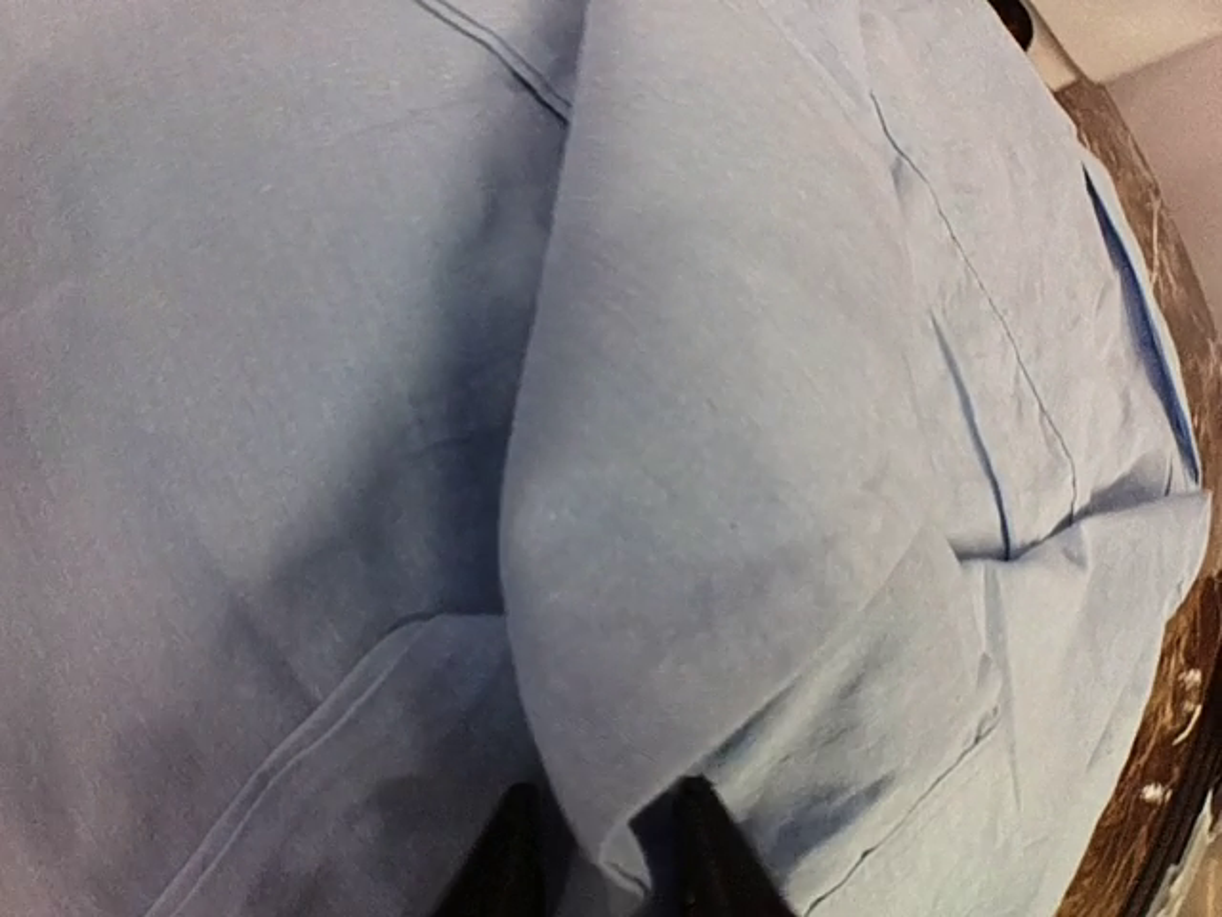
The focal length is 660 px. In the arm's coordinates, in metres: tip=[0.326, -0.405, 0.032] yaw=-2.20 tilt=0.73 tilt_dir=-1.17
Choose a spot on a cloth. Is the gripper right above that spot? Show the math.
Cloth: pixel (531, 447)
Where the gripper would land: (610, 808)
Gap right in the picture ~ -0.017 m
Gap up in the picture ~ 0.053 m
Picture right, in the arm's axes = (cos(yaw), sin(yaw)) = (cos(-2.20), sin(-2.20)) = (-0.589, -0.808)
Picture up, in the arm's axes = (-sin(yaw), cos(yaw)) = (0.808, -0.589)
Move = gap right * picture right + gap up * picture up = -0.017 * (-0.589, -0.808) + 0.053 * (0.808, -0.589) = (0.053, -0.017) m
Target = tip + move = (0.326, -0.405) + (0.053, -0.017) = (0.379, -0.422) m
Length of the move = sqrt(0.053**2 + (-0.017)**2) = 0.056 m
Lined up (within 0.02 m)? 0.056 >= 0.02, so no
